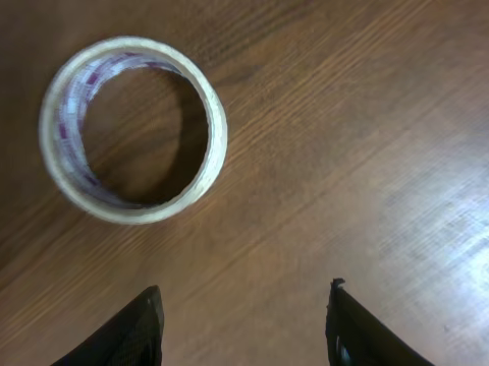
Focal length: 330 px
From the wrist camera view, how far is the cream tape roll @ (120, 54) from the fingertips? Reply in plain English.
Around 13.3 cm to the cream tape roll.
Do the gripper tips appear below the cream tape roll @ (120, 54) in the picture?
Yes.
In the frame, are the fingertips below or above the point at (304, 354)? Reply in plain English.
In the frame, the fingertips are above the point at (304, 354).
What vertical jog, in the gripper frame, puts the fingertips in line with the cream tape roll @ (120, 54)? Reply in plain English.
The gripper should go 6.1 cm up.
